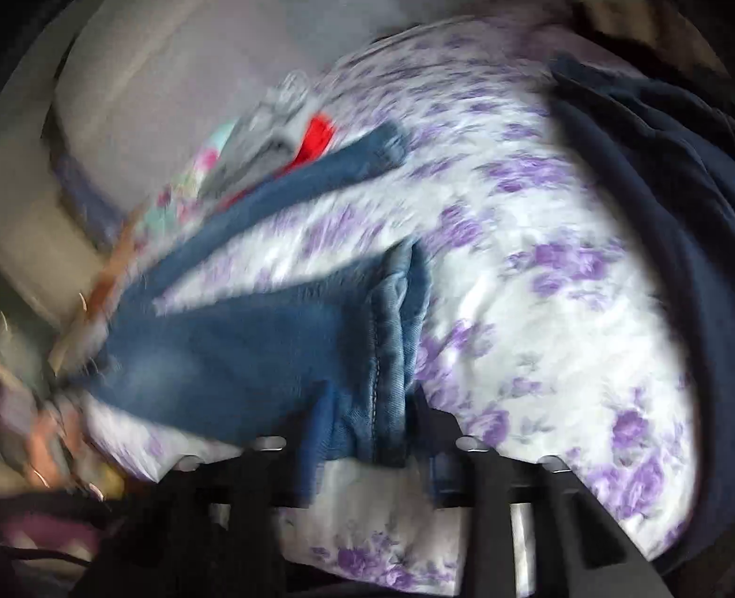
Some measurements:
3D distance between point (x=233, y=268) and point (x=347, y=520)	25.6 centimetres
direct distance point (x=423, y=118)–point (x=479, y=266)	29.2 centimetres
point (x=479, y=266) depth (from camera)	14.0 centimetres
